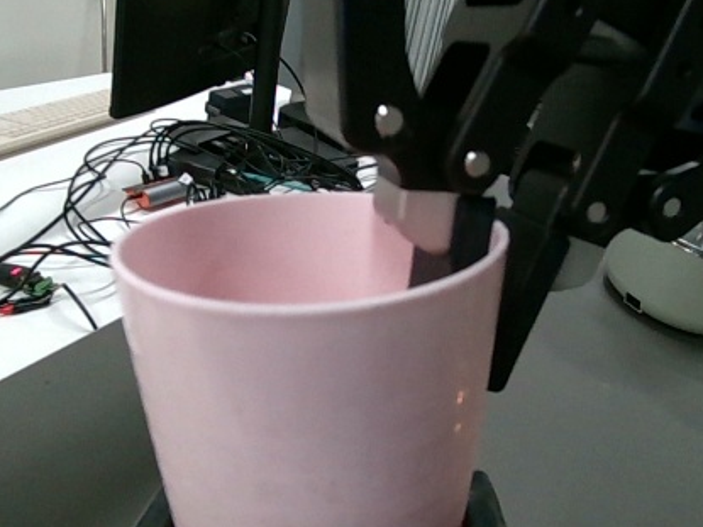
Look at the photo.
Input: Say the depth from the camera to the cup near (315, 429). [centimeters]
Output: 9.1 cm
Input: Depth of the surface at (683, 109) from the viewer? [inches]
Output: 5.5 in
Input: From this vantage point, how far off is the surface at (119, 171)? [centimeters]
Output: 107.6 cm
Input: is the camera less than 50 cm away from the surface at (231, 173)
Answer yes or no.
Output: no
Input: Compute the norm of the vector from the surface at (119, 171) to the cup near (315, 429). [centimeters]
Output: 106.5 cm
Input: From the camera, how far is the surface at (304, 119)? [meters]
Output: 1.303 m
